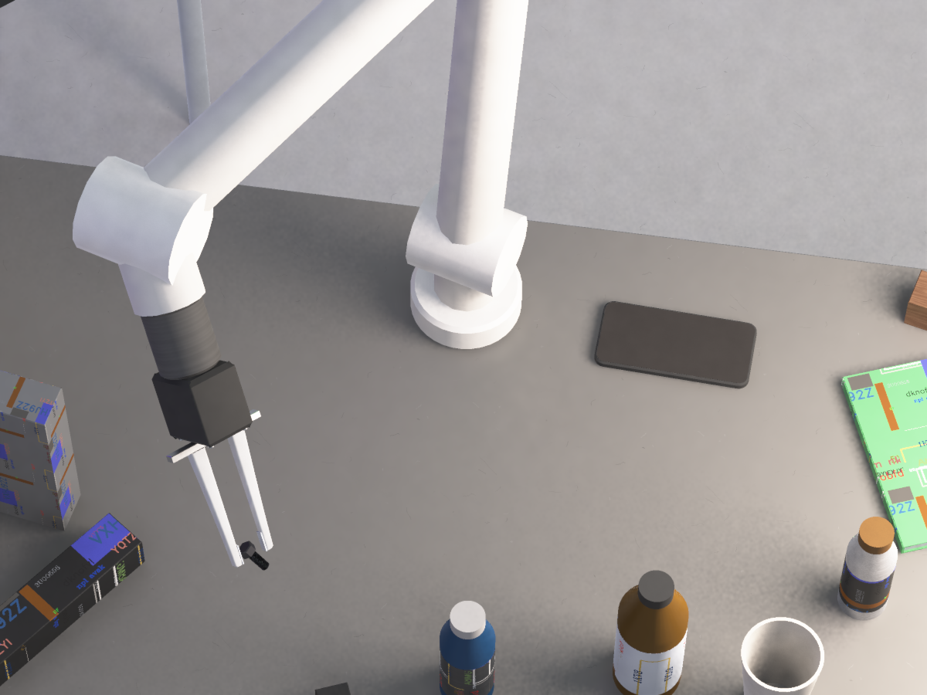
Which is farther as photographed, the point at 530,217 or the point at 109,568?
the point at 530,217

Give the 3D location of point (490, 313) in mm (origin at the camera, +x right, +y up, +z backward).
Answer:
(24, 31, -3257)

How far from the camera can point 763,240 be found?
4.303 m

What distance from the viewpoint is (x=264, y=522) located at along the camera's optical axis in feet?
9.571

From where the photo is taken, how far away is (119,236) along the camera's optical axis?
2785 mm

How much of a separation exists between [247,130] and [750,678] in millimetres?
638

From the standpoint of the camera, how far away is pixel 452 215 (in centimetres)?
314.9

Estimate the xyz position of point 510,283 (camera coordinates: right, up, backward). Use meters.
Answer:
(0.043, 0.059, -3.274)

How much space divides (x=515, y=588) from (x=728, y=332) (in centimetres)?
32.9

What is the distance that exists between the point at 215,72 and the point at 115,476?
51.43 inches

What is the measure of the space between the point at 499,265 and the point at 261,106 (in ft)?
1.419

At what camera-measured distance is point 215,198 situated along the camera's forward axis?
2.813 m

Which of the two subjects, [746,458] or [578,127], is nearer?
[746,458]

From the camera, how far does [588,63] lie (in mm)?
4440

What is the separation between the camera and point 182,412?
112.42 inches

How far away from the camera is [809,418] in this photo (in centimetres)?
324.1

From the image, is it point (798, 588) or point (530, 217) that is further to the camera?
point (530, 217)
